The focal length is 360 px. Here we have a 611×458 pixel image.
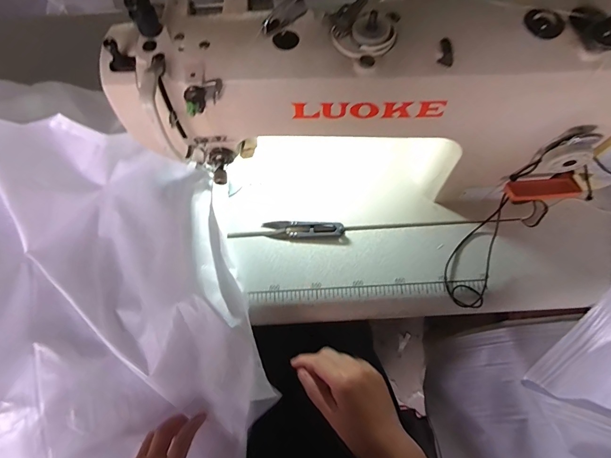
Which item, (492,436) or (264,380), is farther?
(492,436)

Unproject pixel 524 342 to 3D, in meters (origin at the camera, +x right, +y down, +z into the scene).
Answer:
(0.363, 0.187, 0.600)

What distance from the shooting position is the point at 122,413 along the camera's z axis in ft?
1.520

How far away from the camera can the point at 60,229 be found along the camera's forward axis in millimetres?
446

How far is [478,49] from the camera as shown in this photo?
281 mm

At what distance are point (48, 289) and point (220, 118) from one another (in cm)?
30.5

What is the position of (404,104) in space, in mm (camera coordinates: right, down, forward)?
(82, -103, 298)

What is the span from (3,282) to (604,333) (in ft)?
2.332

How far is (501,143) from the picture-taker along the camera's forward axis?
35.8cm

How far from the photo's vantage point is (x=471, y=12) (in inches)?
11.69

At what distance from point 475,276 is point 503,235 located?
7.0 centimetres

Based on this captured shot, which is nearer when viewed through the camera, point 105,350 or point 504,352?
point 105,350

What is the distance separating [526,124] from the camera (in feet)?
1.077

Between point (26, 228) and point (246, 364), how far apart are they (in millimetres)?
298

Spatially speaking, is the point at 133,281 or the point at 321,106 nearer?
the point at 321,106

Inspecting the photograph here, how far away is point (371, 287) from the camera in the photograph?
1.438 feet

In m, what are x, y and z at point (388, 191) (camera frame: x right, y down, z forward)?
(0.113, -0.050, 0.493)

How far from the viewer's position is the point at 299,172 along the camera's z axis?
1.650ft

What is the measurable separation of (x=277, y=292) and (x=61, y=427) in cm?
30.3

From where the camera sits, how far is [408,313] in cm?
44.5

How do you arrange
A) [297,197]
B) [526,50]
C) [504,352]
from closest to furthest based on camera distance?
[526,50]
[297,197]
[504,352]

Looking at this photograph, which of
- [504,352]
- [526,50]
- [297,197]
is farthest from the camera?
[504,352]

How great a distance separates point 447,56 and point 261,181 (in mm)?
281
